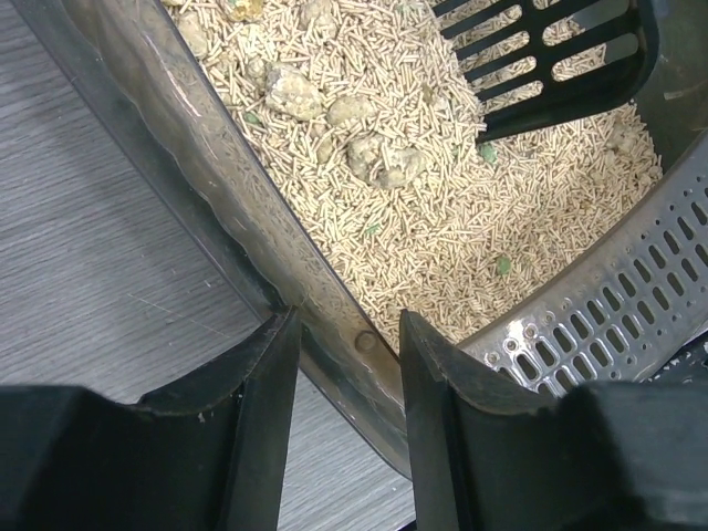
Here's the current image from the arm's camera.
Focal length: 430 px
Of the spot at pixel 37,184 and the spot at pixel 273,385, the more distant from the viewpoint is the spot at pixel 37,184.
The spot at pixel 37,184 and the spot at pixel 459,64 sit about 20.4 cm from each other.
When the spot at pixel 409,414 and the spot at pixel 459,64 are compared by distance to the camera, the closer is the spot at pixel 409,414.
